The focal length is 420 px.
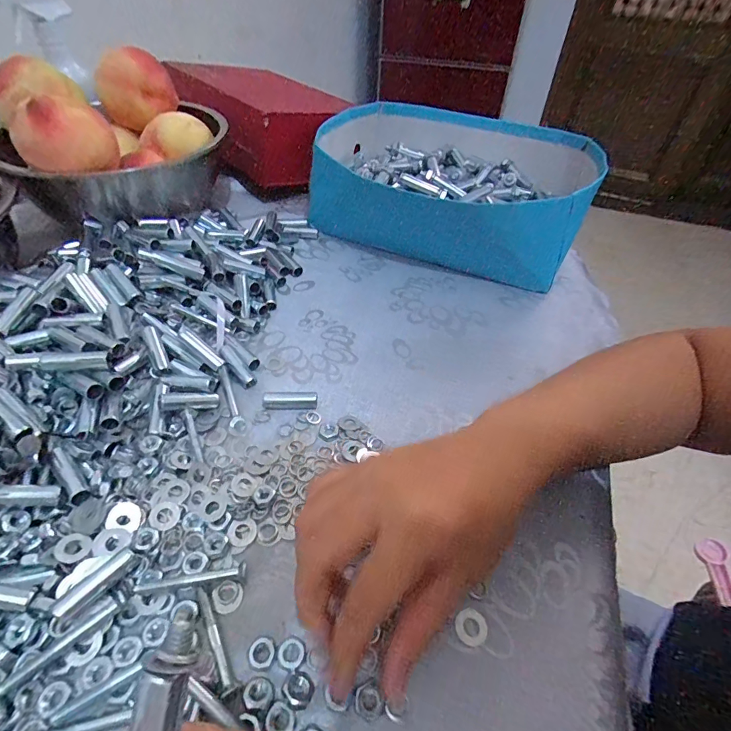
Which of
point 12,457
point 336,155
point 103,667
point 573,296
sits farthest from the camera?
point 336,155

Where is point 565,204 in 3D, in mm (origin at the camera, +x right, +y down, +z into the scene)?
(176, -141, 366)

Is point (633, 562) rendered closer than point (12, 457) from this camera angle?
No

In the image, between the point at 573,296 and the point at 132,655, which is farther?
the point at 573,296

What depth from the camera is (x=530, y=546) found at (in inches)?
9.58

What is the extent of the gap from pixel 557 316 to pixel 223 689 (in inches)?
14.99

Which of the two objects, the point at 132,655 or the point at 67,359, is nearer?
the point at 132,655

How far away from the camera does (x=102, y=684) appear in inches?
7.41

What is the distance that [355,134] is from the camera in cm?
53.1

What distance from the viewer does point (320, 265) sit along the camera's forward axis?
44.4 cm

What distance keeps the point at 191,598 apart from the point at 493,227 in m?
0.38

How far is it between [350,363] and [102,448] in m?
0.18

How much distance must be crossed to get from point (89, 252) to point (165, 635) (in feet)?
1.02

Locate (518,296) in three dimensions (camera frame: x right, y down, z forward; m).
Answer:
(0.154, -0.069, 0.419)

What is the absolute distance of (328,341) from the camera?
363mm

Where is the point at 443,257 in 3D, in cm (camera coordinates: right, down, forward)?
(8.3, -11.5, 44.3)

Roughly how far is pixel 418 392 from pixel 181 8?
3.696 ft

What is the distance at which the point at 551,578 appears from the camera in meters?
0.23

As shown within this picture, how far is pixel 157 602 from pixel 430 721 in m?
0.14

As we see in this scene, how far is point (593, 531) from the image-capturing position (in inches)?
10.05

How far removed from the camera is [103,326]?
30.6cm

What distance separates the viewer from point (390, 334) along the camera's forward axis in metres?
0.37

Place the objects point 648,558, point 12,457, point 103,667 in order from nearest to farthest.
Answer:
point 103,667
point 12,457
point 648,558
